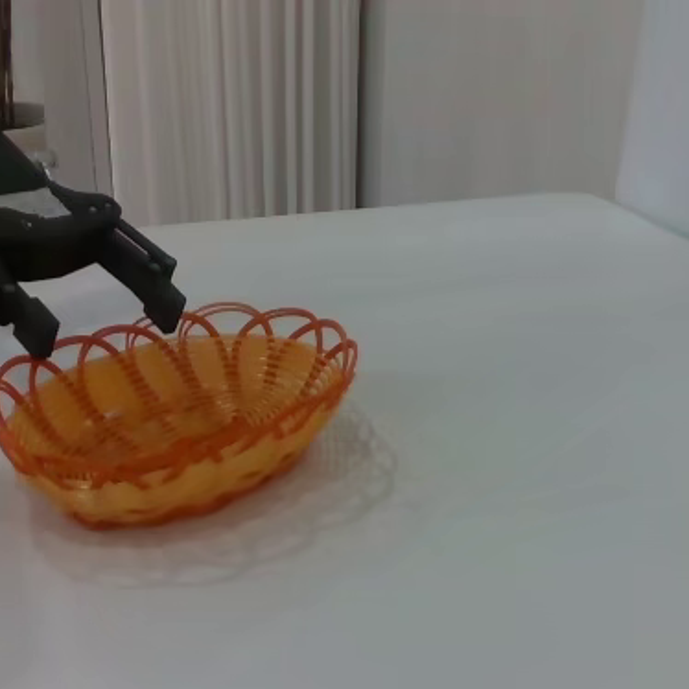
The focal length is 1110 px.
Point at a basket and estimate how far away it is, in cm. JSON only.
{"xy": [139, 428], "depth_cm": 53.7}
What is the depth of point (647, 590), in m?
0.418
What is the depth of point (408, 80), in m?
1.755
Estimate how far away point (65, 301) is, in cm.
70.6
